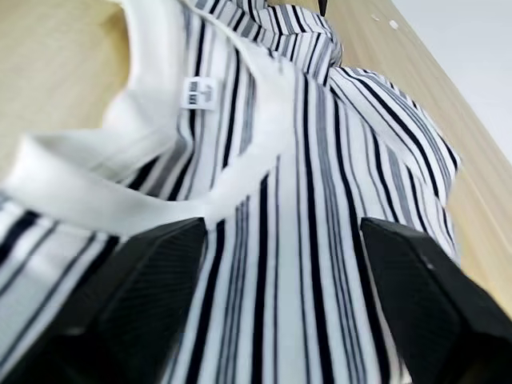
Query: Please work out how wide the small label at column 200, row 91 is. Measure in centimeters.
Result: 1.8 cm
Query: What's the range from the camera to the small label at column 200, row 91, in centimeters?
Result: 14.6 cm
